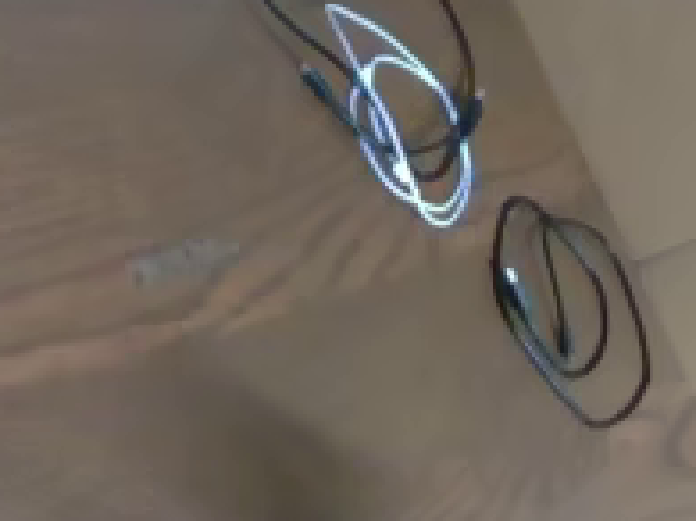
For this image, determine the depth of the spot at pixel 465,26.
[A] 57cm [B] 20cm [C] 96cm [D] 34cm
[C]
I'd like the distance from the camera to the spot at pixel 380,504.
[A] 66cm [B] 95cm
[A]
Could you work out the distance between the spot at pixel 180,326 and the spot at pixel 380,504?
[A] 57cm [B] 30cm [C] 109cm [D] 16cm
[D]
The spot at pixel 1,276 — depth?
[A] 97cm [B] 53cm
[B]
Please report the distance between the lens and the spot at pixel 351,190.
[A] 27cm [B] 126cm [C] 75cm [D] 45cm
[C]
